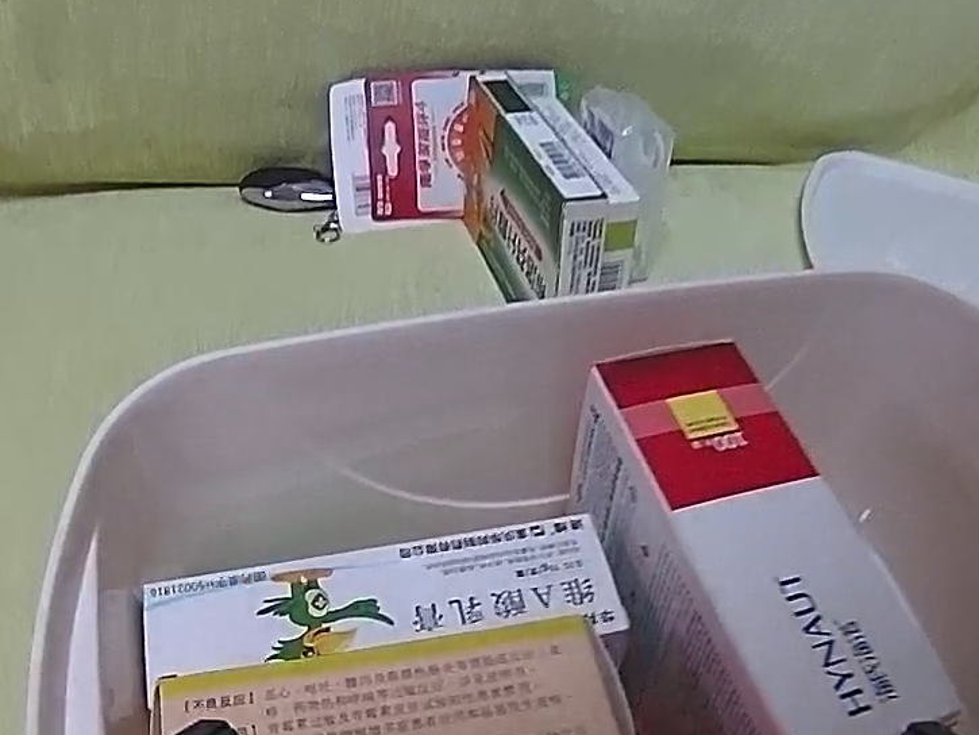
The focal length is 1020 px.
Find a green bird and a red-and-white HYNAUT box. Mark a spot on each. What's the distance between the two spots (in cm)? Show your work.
Green bird: at (309, 607), depth ≈ 25.0 cm
Red-and-white HYNAUT box: at (747, 561), depth ≈ 23.8 cm
Difference across the image ≈ 10.9 cm
Depth difference = 25.0 - 23.8 = 1.2 cm
Straight-line distance = sqrt(difference across the image^2 + depth difference^2) = sqrt(10.9^2 + 1.2^2) = 11.0 cm
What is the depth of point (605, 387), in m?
0.27
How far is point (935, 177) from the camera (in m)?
0.60
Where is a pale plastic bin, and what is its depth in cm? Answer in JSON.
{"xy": [436, 331], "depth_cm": 26.7}
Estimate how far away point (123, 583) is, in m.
0.23
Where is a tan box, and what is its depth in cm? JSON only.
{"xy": [412, 723], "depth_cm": 21.5}
